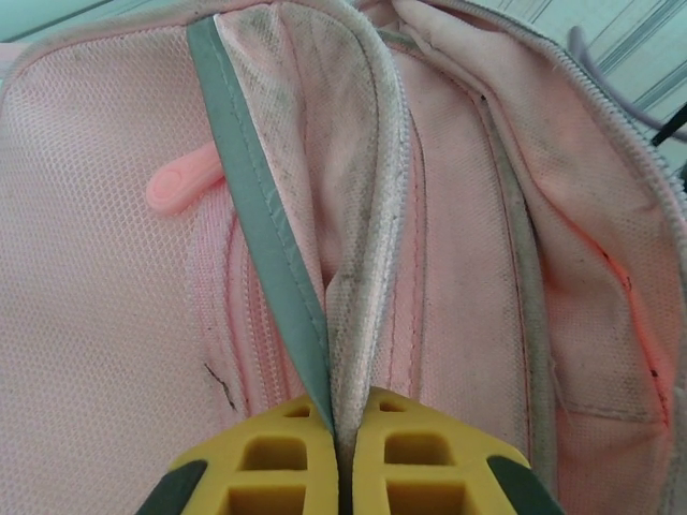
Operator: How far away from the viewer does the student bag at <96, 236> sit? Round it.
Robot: 14 centimeters
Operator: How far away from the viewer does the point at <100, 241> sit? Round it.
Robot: 14 centimeters
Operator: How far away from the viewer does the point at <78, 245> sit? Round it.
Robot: 14 centimeters
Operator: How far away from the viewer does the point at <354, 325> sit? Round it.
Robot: 8 centimeters
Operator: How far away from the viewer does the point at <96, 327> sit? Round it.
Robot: 13 centimeters
